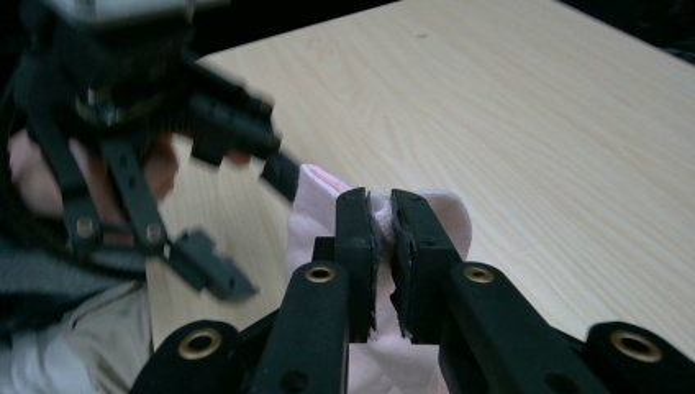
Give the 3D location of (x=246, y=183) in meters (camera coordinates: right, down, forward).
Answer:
(-0.093, -0.013, 0.332)

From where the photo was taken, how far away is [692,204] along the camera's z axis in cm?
28.5

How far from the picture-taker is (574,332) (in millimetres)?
231

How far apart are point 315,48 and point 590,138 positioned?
340 millimetres

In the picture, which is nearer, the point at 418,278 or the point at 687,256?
the point at 418,278

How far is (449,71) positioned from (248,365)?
0.427 metres

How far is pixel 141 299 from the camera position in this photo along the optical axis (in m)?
0.321

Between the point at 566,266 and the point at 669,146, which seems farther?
the point at 669,146

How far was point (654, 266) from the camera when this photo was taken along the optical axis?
0.256 meters

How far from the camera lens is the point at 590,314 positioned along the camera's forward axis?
23.8 centimetres

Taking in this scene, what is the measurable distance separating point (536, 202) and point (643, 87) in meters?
0.215

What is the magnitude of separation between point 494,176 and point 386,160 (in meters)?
0.098

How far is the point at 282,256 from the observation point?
280 mm

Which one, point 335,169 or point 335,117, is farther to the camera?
point 335,117

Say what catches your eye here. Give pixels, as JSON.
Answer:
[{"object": "pink sock", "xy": [443, 215]}]

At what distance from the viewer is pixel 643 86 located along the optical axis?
380mm

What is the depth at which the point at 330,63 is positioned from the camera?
1.482 ft

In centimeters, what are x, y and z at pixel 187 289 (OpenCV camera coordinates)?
(-12.1, 7.1, 27.0)
